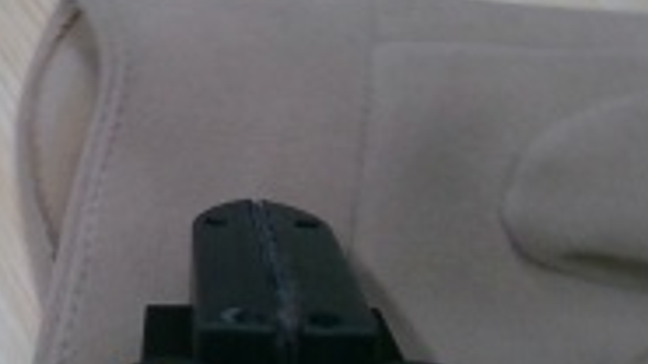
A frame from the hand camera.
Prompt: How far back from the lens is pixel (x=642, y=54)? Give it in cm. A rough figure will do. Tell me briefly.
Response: Somewhere near 13 cm.

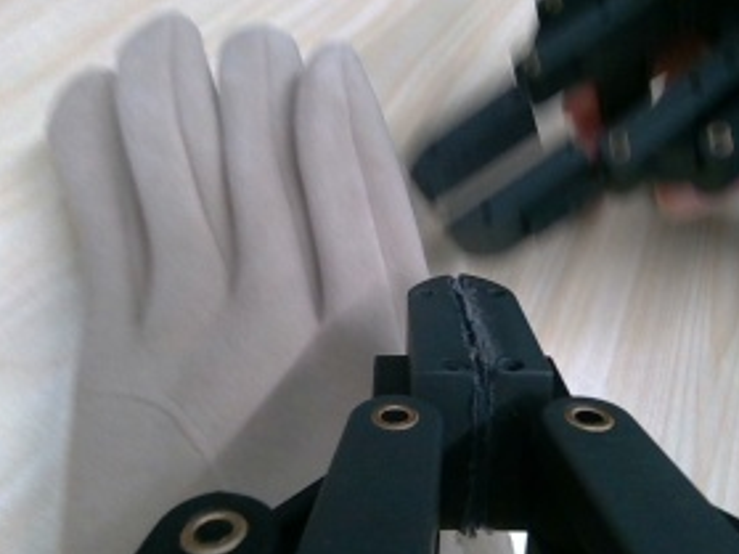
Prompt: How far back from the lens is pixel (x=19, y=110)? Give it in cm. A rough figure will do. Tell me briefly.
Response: Somewhere near 19 cm.

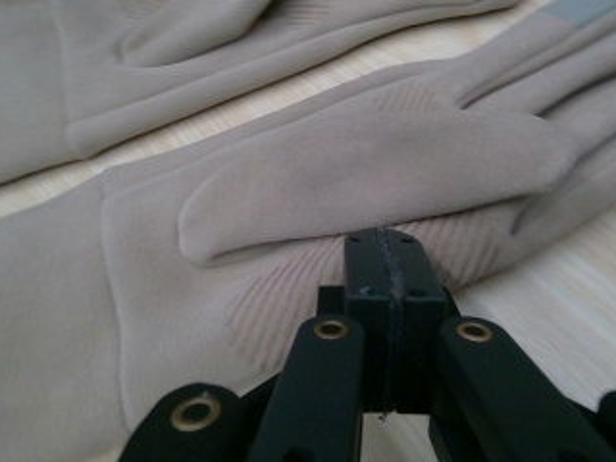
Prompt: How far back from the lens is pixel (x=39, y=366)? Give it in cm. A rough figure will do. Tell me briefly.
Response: Somewhere near 11 cm.

